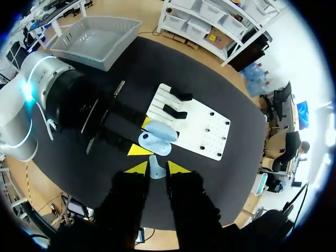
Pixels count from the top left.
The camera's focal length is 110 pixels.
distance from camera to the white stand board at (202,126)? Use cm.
~34.2 cm.
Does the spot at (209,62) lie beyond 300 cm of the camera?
No.
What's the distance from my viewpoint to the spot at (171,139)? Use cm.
~15.4 cm.
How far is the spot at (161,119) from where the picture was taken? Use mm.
~318 mm.
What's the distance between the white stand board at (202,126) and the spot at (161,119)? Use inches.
~5.3 in.
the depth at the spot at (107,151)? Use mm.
~282 mm.
